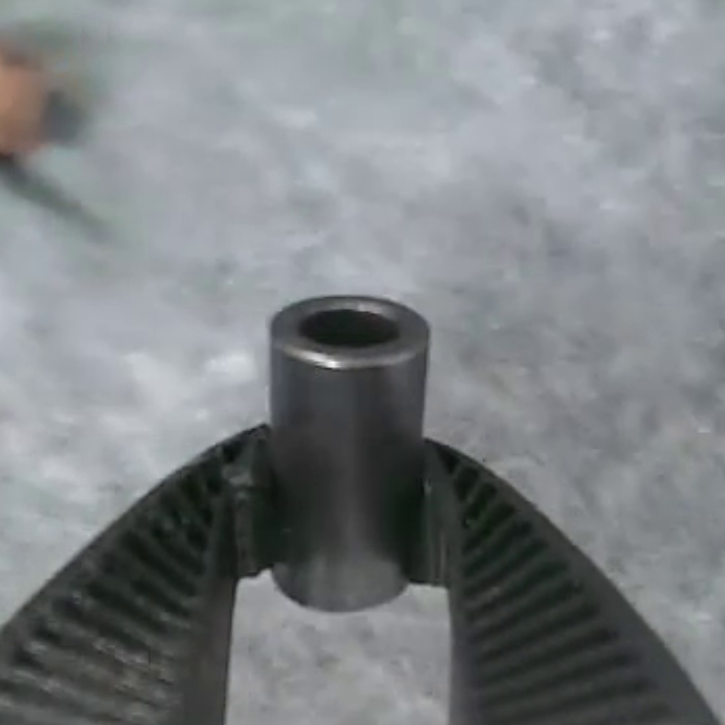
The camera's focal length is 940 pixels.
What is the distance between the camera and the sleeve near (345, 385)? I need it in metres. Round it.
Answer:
About 0.11m.
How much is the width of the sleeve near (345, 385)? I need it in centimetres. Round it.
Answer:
About 2cm.
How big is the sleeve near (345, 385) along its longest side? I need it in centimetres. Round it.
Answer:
About 4cm.
